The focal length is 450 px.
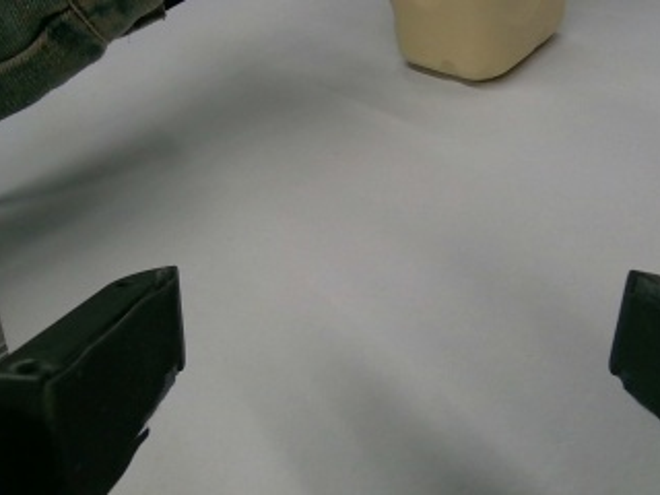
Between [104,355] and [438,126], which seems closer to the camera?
[104,355]

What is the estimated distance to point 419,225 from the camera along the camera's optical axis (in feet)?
0.66

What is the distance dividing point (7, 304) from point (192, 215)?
115mm

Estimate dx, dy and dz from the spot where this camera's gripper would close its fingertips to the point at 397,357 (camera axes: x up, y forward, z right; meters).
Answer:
(-0.034, 0.052, 0.011)

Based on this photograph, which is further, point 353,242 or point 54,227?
point 54,227

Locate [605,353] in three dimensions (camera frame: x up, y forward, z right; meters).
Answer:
(-0.035, 0.141, 0.090)

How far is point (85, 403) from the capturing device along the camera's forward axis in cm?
6.3

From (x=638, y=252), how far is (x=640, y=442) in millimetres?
69

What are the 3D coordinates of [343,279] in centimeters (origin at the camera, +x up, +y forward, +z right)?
(-1.4, 19.5, 0.6)

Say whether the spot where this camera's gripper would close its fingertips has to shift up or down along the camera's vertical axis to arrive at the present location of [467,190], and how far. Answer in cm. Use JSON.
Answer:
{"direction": "up", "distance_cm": 3.3}

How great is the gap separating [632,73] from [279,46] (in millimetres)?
253

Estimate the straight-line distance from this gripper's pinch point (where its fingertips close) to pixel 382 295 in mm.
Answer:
73

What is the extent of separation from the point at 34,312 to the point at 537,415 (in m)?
0.25

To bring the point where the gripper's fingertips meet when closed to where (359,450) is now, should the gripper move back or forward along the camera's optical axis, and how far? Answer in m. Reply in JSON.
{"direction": "forward", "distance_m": 0.036}

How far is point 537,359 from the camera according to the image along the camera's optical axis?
14.7 centimetres

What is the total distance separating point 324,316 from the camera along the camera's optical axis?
18.6cm

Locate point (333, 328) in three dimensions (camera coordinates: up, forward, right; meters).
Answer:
(-0.033, 0.181, 0.001)

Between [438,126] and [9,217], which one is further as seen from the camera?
[9,217]

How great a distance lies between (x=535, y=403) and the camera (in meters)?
0.14

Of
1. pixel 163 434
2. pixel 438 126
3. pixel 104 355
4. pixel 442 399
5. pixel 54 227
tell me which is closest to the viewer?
pixel 104 355

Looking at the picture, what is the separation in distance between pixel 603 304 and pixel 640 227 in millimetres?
38

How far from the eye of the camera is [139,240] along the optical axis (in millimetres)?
258

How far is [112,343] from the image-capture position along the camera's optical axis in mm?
68

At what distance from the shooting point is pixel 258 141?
285mm

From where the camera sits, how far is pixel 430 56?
0.27 meters

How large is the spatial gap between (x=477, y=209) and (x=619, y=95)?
9.8 cm

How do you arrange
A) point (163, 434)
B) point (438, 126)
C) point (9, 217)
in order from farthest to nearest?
point (9, 217) → point (438, 126) → point (163, 434)
